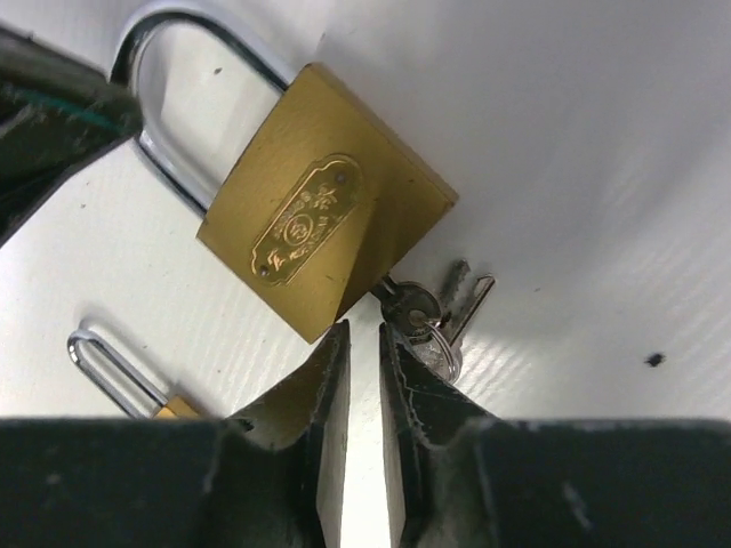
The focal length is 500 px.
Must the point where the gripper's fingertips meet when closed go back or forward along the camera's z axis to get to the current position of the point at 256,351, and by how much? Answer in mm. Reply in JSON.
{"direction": "forward", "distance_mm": 29}

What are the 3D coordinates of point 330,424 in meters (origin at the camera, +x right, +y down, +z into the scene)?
(-0.006, 0.026, 0.086)

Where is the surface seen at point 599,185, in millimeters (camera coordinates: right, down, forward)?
(58, -22, 122)

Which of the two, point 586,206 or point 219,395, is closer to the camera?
point 586,206

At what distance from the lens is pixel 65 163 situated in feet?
0.414

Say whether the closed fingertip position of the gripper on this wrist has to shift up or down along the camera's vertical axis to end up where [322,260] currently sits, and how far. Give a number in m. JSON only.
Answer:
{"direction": "up", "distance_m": 0.021}

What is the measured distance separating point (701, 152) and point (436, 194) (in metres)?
0.062

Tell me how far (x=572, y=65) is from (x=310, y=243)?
0.078m

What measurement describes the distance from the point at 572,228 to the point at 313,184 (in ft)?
0.224

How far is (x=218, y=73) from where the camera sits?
5.62 inches

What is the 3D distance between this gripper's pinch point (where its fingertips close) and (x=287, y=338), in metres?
0.035

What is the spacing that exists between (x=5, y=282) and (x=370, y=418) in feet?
0.541

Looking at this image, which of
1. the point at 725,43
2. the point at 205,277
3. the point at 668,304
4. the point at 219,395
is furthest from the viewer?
the point at 219,395

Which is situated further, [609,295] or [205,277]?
[205,277]

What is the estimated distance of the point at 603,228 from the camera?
126mm

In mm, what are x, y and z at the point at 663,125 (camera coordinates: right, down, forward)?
(69, -35, 113)

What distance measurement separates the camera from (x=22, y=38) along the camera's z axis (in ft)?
0.369

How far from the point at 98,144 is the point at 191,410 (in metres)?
0.109

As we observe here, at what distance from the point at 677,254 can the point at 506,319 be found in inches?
1.83

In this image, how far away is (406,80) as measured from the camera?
12.7 centimetres

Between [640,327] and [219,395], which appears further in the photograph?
[219,395]

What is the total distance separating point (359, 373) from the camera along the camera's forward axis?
168mm

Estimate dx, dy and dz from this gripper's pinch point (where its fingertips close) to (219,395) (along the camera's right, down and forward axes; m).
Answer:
(-0.056, 0.030, 0.044)

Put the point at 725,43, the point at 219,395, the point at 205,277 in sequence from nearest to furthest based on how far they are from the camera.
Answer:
the point at 725,43
the point at 205,277
the point at 219,395

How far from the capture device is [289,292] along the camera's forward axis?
14.2cm

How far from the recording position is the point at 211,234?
0.144 m

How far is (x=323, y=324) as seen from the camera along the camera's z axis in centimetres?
14.3
